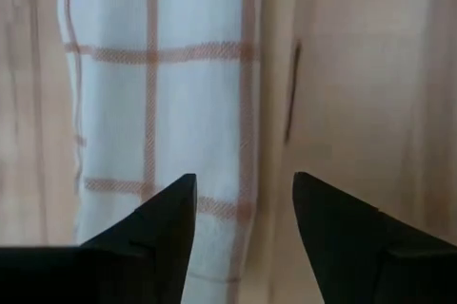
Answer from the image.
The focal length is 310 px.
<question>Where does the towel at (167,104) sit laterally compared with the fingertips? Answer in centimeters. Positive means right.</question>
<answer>-3.7</answer>
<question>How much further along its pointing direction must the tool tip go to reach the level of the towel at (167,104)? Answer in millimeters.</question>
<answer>53</answer>
